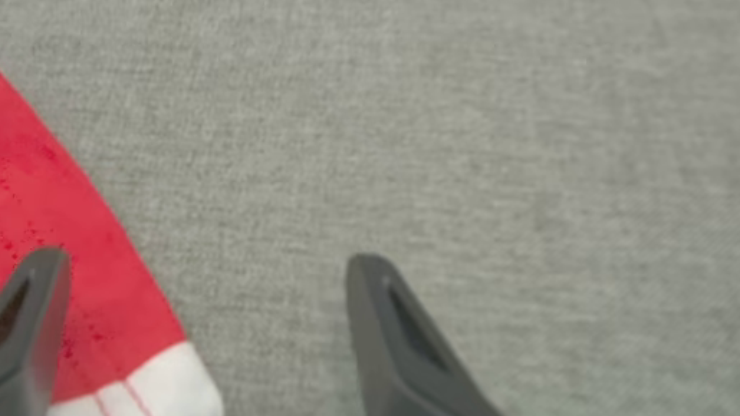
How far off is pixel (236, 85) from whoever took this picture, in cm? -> 14.3cm
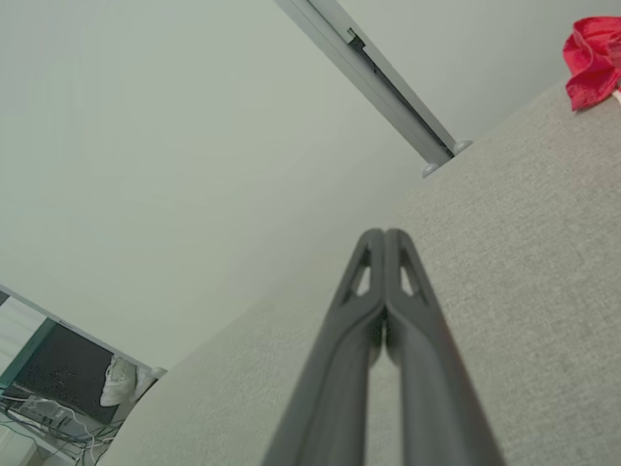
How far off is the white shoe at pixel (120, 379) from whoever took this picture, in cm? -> 214.1cm
